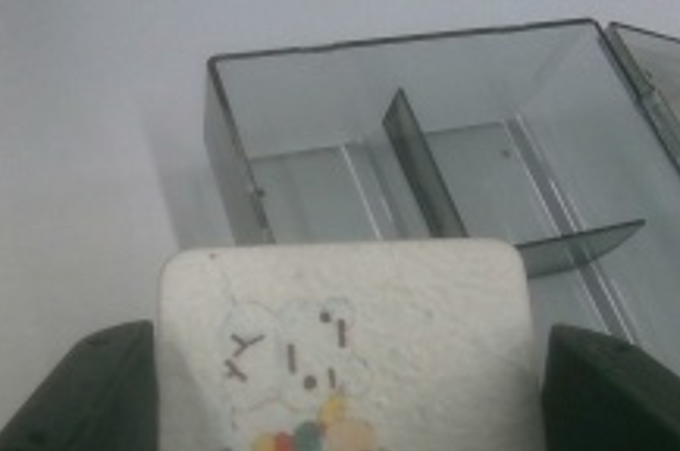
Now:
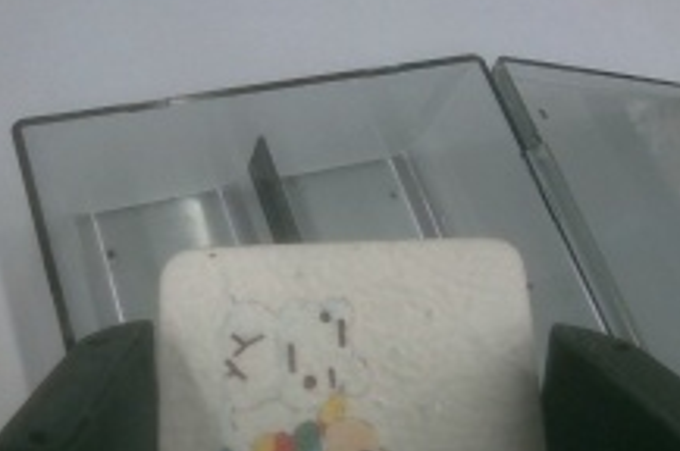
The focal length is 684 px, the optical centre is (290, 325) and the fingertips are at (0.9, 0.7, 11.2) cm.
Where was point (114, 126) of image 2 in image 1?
[282, 70]
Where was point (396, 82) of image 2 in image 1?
[520, 42]
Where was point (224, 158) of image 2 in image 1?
[367, 110]
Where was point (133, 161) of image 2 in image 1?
[294, 107]
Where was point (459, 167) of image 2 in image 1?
[571, 129]
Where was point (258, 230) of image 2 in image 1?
[392, 185]
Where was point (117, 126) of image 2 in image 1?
[284, 70]
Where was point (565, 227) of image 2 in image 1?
out of view
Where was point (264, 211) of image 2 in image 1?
[402, 166]
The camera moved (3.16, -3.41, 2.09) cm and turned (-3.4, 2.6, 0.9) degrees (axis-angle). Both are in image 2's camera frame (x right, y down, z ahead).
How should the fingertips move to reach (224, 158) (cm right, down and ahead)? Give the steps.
In image 1: (367, 110)
Lens distortion: small
Corrected for the turn = (367, 110) rotated by (3.4, -2.6, -0.9) degrees = (333, 64)
Shift in x = 333 - 224 = 109 px
Pixels from centre = 333 - 290 = 43 px
Depth = (focal length × move right - pixels from centre × move ahead) / shift = (684 × 3.16 - 43 × 2.09) / 109 = (2161.44 - 89.87) / 109 = 2071.57 / 109 = 19.0 cm
Right of the camera = (x - centre x) × depth / focal length = (224 - 290) × 19.0 / 684 = -1.8 cm
Down from the camera = (y - centre y) × depth / focal length = (158 - 325) × 19.0 / 684 = -4.6 cm
Offset = (right, down, depth) - fingertips = (-1.8, -4.6, 19.0) - (0.9, 0.7, 11.2) = (-2.7, -5.3, 7.8) cm
Between the fingers? no
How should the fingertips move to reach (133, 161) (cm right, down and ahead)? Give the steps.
In image 1: (294, 107)
Lens distortion: small
Corrected for the turn = (294, 107) rotated by (3.4, -2.6, -0.9) degrees = (259, 61)
Shift in x = 259 - 133 = 126 px
Pixels from centre = 259 - 290 = -31 px
Depth = (focal length × move right - pixels from centre × move ahead) / shift = (684 × 3.16 - (-31) × 2.09) / 126 = (2161.44 - (-64.79)) / 126 = 2226.23 / 126 = 17.7 cm
Right of the camera = (x - centre x) × depth / focal length = (133 - 290) × 17.7 / 684 = -4.1 cm
Down from the camera = (y - centre y) × depth / focal length = (161 - 325) × 17.7 / 684 = -4.2 cm
Offset = (right, down, depth) - fingertips = (-4.1, -4.2, 17.7) - (0.9, 0.7, 11.2) = (-5.0, -4.9, 6.5) cm
Between the fingers? no
